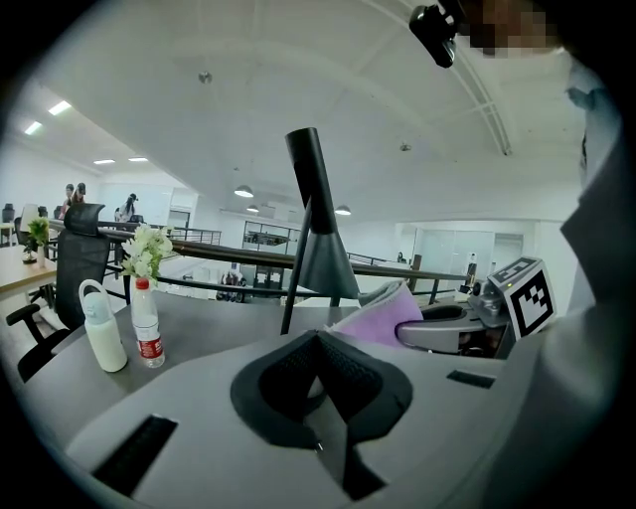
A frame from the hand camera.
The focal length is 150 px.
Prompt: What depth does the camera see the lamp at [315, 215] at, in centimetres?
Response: ~21.0 centimetres

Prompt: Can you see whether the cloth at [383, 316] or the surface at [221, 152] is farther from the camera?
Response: The surface at [221, 152]

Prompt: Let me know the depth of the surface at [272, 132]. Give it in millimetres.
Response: ~2605 millimetres

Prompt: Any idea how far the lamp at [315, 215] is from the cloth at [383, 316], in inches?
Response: ~6.3 inches

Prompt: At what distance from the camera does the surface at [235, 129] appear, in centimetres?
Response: ~239.8 centimetres

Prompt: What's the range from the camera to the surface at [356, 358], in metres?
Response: ~0.069 metres

